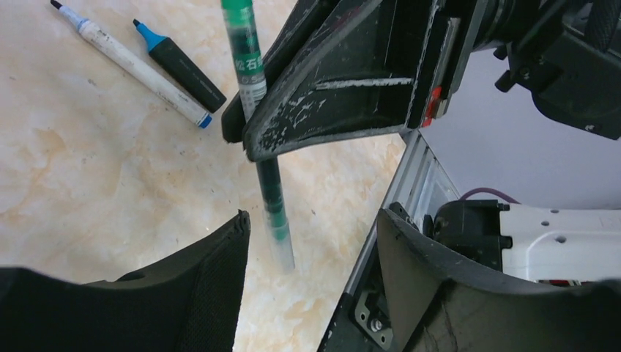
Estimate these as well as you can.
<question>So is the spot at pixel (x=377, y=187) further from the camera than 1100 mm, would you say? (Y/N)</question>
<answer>N</answer>
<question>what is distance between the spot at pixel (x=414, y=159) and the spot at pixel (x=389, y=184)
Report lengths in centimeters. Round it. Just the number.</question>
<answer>12</answer>
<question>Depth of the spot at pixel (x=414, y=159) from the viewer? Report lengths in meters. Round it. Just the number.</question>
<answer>0.59</answer>
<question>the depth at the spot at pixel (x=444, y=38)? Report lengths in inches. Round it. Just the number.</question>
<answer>5</answer>
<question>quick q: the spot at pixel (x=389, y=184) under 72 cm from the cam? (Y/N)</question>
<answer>Y</answer>
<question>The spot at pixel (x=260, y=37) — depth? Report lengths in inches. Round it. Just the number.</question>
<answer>15</answer>
